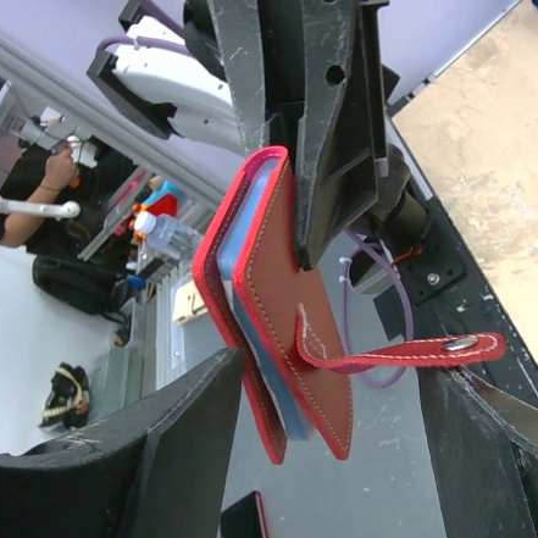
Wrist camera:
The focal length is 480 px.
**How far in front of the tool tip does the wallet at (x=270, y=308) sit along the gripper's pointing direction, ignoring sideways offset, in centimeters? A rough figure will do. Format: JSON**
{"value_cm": 1}

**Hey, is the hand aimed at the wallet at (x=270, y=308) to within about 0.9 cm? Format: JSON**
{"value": false}

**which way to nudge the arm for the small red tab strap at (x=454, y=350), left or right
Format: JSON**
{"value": "right"}

